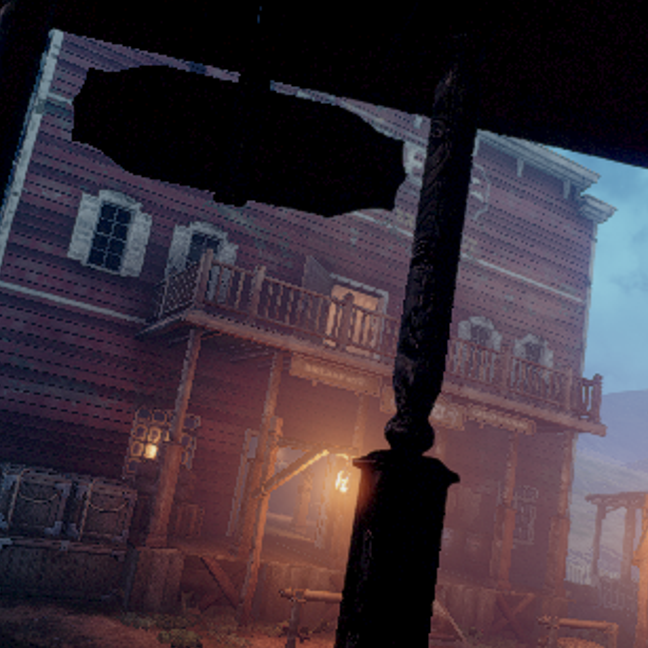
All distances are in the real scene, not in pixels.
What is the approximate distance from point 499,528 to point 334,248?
7.33 m

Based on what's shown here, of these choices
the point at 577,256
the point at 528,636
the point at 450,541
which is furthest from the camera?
the point at 577,256

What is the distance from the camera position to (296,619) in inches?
378

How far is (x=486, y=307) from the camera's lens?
18721 millimetres

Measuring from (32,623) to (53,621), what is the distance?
1.20ft

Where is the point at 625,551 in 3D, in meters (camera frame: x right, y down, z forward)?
(9.81, 7.48, 22.74)

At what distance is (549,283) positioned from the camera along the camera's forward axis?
20102 mm

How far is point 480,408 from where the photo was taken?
1393 centimetres

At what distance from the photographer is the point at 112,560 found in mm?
10496

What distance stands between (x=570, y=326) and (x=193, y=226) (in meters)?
11.8

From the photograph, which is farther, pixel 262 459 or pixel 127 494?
pixel 262 459

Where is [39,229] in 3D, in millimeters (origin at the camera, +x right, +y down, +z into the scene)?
(-5618, -1865, 12954)

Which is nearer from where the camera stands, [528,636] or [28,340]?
[28,340]

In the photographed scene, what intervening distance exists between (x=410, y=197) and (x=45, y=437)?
10720 millimetres

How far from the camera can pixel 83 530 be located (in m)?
10.4

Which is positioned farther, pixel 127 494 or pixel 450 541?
pixel 450 541

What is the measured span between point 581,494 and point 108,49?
53.6 metres

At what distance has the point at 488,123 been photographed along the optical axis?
154 inches

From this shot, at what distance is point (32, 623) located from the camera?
8561 mm

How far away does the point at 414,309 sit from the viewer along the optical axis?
2.95 m

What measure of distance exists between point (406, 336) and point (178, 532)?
1071 centimetres

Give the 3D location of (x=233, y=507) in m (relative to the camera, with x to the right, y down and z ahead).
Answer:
(-1.96, 3.94, 14.27)

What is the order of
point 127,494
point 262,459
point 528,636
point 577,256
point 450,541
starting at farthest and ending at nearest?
point 577,256
point 450,541
point 528,636
point 262,459
point 127,494
